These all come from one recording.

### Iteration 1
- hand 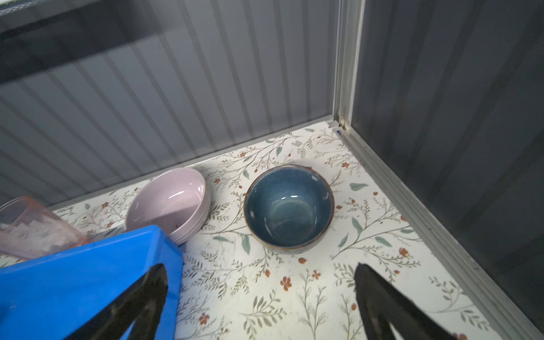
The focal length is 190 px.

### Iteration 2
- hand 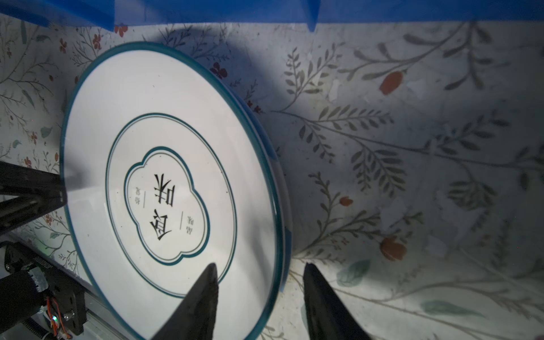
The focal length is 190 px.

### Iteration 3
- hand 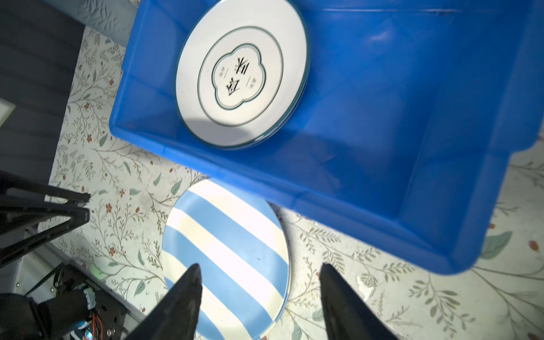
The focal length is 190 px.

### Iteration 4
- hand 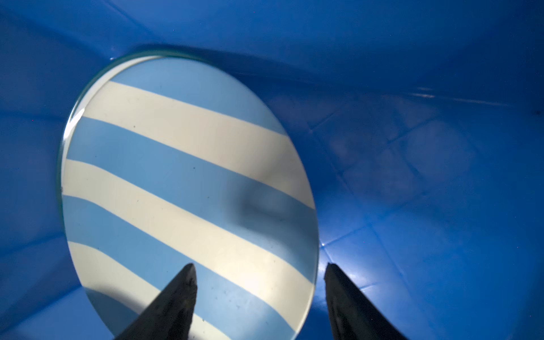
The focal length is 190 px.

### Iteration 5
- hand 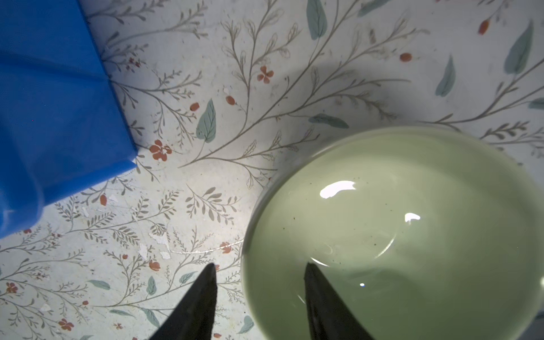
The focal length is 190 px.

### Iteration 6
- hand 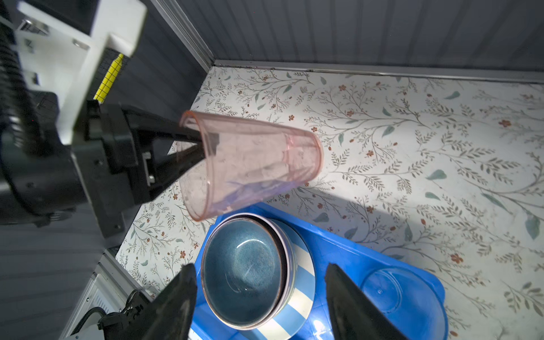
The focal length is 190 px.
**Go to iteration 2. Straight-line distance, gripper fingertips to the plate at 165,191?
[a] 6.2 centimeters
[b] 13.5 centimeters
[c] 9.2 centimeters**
[c]

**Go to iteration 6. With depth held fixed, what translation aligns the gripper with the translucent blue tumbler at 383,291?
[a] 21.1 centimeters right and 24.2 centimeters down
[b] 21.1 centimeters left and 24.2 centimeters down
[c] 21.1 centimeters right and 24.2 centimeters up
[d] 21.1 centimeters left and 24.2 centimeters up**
[a]

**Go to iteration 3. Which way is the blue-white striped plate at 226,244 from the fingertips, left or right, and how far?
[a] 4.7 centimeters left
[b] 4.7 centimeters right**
[a]

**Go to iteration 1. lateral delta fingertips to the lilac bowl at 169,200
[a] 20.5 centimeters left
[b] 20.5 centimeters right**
[a]

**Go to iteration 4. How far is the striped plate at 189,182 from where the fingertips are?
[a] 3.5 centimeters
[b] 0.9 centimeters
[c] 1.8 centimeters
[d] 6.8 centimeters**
[d]

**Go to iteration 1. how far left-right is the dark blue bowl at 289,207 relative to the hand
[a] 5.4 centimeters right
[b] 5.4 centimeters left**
[a]

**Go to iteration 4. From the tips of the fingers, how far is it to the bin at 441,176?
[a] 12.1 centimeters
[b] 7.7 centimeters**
[a]

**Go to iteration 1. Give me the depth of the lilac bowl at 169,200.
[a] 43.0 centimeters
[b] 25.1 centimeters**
[a]

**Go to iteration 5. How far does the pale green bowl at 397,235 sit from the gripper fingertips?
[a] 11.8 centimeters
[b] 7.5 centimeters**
[a]

